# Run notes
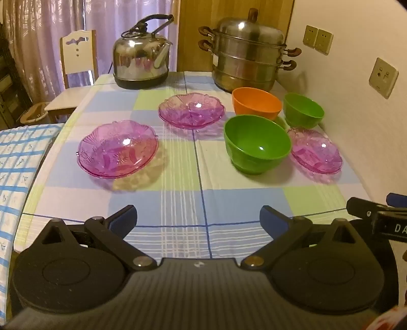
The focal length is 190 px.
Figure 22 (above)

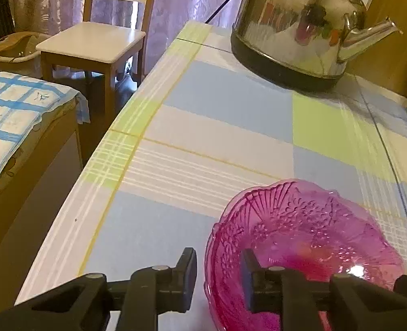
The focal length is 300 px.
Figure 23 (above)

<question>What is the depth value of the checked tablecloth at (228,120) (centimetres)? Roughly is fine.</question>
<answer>38 centimetres</answer>
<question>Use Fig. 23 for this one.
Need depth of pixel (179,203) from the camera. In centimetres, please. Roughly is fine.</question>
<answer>27 centimetres</answer>
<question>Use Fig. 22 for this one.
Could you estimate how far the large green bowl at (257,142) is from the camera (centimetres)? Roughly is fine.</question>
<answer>43 centimetres</answer>
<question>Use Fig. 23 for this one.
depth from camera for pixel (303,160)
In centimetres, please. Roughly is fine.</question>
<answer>36 centimetres</answer>
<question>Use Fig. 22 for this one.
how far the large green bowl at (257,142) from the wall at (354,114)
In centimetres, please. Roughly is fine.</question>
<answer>35 centimetres</answer>
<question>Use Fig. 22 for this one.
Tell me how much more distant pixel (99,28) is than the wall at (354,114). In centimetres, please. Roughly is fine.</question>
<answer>73 centimetres</answer>
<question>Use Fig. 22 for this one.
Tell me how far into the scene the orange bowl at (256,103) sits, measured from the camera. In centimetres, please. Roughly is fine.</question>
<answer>55 centimetres</answer>
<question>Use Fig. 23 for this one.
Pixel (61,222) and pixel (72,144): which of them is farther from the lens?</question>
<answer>Pixel (72,144)</answer>
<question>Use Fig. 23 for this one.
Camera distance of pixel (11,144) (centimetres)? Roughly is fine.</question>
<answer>62 centimetres</answer>
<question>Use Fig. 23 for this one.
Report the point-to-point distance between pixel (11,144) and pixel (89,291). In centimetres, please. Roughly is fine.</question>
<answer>69 centimetres</answer>
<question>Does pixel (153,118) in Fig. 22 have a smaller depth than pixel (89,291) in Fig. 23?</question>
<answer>No</answer>
